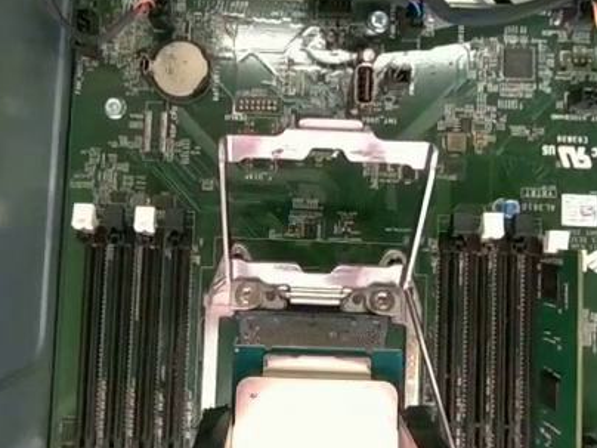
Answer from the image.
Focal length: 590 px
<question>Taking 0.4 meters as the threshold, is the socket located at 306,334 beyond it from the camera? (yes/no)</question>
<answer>No</answer>
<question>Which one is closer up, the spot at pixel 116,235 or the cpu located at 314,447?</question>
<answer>That's the cpu located at 314,447.</answer>
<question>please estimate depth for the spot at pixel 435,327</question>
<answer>Approximately 0.209 meters.</answer>
